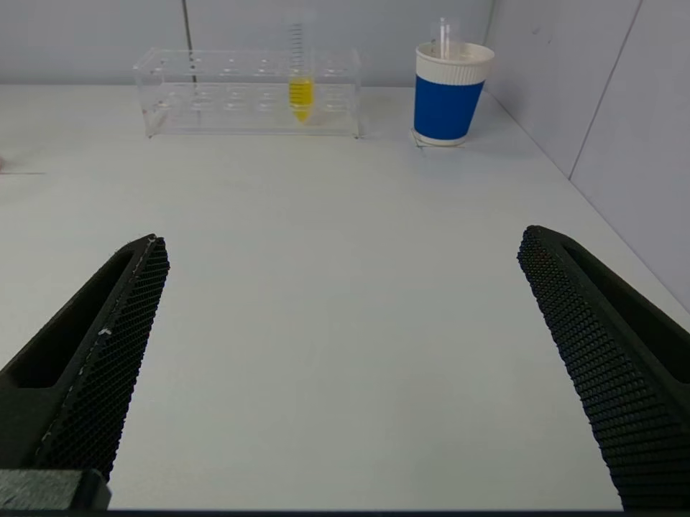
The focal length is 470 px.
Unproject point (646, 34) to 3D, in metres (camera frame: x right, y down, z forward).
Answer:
(0.225, -0.168, 0.369)

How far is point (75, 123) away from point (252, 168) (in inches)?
9.68

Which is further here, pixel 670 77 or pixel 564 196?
pixel 564 196

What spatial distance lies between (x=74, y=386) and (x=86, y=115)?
57.3 centimetres

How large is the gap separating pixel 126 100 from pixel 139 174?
8.36 inches

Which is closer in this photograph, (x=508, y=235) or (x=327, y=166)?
(x=508, y=235)

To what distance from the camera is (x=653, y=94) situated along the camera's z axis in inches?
14.31

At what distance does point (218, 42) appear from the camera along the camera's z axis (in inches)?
24.68

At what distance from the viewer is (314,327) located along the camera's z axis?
0.293 metres

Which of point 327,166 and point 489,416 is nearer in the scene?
point 489,416

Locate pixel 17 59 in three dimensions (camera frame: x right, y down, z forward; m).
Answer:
(-0.455, -0.278, 0.615)

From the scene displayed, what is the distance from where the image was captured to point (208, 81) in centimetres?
64.7

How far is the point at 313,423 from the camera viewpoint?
239 mm

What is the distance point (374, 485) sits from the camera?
0.710 ft

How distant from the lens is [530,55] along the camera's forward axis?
547mm

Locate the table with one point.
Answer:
[305, 301]

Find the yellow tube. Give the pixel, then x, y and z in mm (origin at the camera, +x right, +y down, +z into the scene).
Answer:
(300, 92), at (-49, -178, 502)

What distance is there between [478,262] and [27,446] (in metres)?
0.329

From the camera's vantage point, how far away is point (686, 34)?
1.096 ft
